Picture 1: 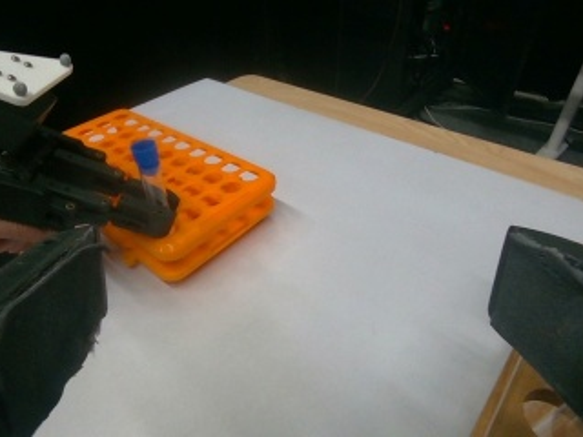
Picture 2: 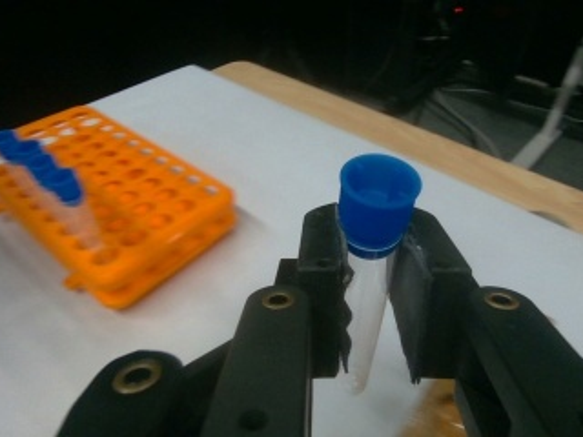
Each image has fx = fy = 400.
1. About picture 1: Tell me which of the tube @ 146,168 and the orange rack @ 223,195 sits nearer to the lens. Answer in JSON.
{"result": "tube"}
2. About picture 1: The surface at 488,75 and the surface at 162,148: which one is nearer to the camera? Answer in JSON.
{"result": "surface at 162,148"}
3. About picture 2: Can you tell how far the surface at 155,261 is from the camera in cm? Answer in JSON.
{"result_cm": 29.4}
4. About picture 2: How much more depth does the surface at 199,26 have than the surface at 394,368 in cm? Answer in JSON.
{"result_cm": 110.0}
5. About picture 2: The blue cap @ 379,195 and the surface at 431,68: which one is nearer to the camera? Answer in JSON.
{"result": "blue cap @ 379,195"}
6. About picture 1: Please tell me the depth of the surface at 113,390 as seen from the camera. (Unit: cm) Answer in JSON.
{"result_cm": 23.8}
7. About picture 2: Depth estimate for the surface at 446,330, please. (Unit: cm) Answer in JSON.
{"result_cm": 7.5}
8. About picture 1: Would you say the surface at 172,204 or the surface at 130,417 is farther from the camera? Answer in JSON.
{"result": "surface at 172,204"}
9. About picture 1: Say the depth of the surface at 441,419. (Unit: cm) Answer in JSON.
{"result_cm": 22.9}
